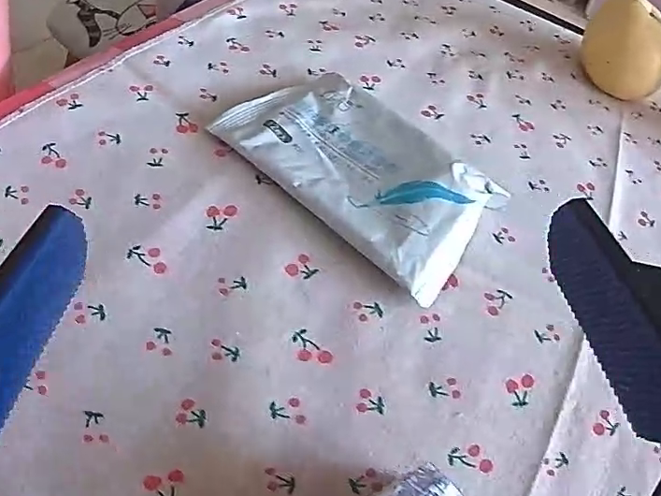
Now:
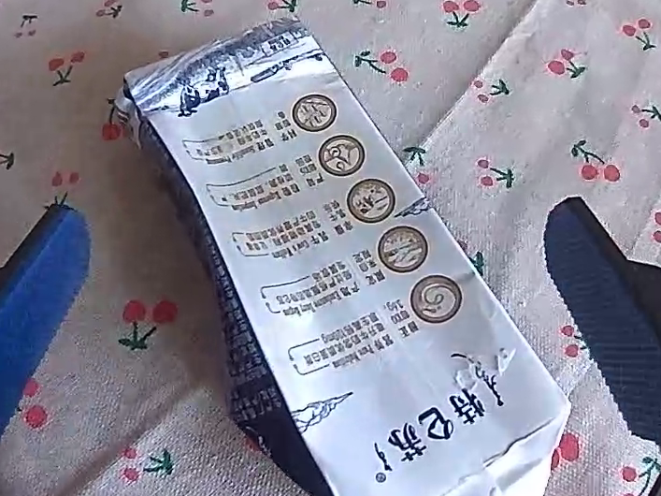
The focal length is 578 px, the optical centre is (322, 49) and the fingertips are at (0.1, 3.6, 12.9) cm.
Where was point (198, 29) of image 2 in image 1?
[297, 441]
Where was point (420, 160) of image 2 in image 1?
out of view
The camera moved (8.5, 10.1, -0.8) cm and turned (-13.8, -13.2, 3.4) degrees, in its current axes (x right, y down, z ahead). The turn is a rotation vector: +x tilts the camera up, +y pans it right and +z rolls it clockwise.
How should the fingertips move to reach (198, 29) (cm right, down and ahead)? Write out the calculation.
In image 1: (297, 441)
Lens distortion: large, but it has little effect on this depth
With the camera's turn undone = (297, 441) rotated by (13.8, 13.2, -3.4) degrees = (444, 265)
Parallax in x = 444 - 198 = 246 px
Pixels from centre = 444 - 322 = 122 px
Depth = (focal length * move right - pixels from centre * move ahead) / parallax = (578 * 8.5 - 122 * (-0.8)) / 246 = (4913 - (-97.6)) / 246 = 5010.6 / 246 = 20.4 cm
Right of the camera = (x - centre x) * depth / focal length = (198 - 322) * 20.4 / 578 = -4.4 cm
Down from the camera = (y - centre y) * depth / focal length = (29 - 49) * 20.4 / 578 = -0.7 cm
From the fingertips = (right, down, depth) - fingertips = (-4.4, -0.7, 20.4) - (0.1, 3.6, 12.9) = (-4.5, -4.3, 7.5) cm
Between the fingers? no
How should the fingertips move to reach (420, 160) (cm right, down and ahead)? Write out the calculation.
In image 1: out of view, so can't triangulate
Depth by eye ~ 16.6 cm
Right of the camera = (x - centre x) * depth / focal length = (420 - 322) * 16.6 / 578 = 2.8 cm
Down from the camera = (y - centre y) * depth / focal length = (160 - 49) * 16.6 / 578 = 3.2 cm
From the fingertips = (right, down, depth) - fingertips = (2.8, 3.2, 16.6) - (0.1, 3.6, 12.9) = (2.7, -0.4, 3.7) cm
Between the fingers? no
